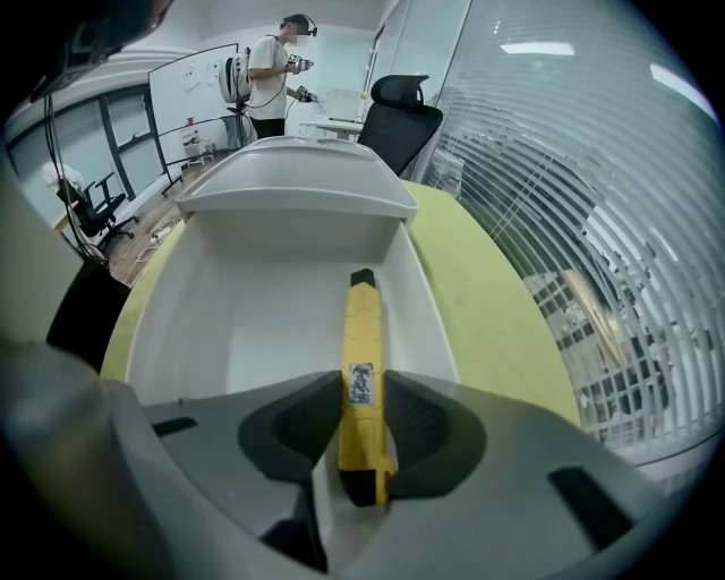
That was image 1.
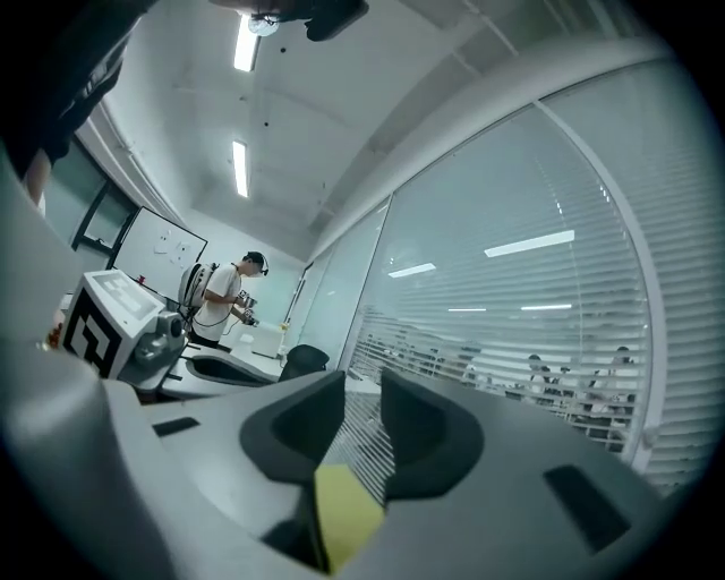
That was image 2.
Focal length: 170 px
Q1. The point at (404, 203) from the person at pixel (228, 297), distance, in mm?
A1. around 1571 millimeters

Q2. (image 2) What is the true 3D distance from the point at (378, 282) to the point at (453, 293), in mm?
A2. around 446 millimeters

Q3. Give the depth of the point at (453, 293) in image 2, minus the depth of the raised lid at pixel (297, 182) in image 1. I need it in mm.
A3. 368 millimeters

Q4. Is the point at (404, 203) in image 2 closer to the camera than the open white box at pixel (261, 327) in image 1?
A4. no

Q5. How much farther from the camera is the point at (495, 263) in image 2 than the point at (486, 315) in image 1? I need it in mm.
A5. 215 millimeters

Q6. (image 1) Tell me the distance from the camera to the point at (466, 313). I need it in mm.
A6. around 183 millimeters

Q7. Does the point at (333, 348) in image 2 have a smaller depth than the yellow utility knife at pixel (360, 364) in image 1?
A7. no

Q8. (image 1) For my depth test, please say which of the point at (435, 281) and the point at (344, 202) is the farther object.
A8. the point at (435, 281)

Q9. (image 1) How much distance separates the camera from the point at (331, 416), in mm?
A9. around 90 millimeters

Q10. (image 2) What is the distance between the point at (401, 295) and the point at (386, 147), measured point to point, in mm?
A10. around 2067 millimeters

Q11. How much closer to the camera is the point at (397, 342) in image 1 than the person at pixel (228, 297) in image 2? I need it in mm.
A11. 1102 millimeters

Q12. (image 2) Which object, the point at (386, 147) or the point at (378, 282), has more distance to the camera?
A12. the point at (386, 147)

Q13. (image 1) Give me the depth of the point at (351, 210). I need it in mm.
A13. around 113 millimeters

